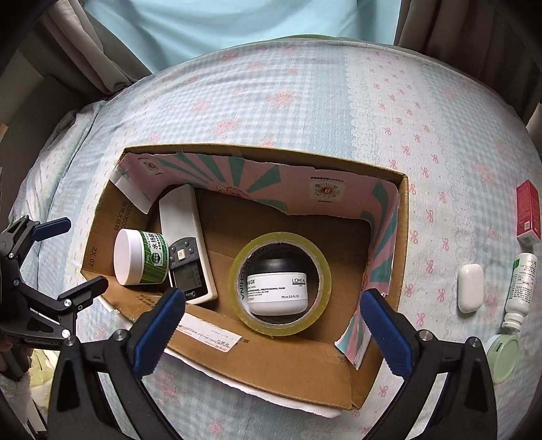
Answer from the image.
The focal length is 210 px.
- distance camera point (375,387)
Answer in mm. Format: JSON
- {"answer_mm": 162}
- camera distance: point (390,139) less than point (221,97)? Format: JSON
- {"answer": true}
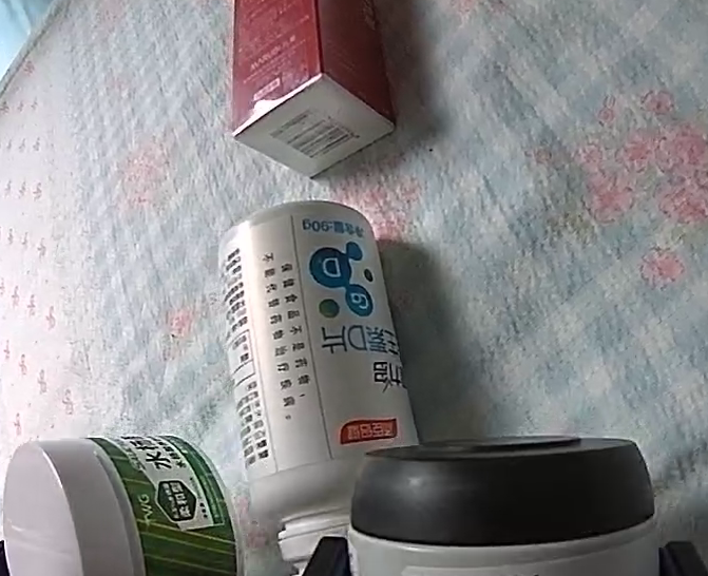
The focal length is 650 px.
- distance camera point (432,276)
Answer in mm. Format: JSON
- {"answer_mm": 196}
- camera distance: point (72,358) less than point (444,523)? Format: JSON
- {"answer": false}
